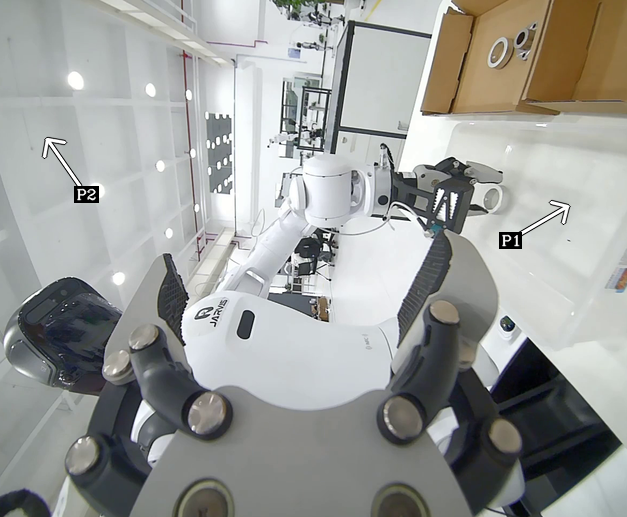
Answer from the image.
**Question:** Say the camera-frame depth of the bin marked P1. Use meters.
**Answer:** 0.31 meters

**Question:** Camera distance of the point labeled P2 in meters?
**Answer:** 2.86 meters

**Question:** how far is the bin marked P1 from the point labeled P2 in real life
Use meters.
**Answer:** 4.68 meters

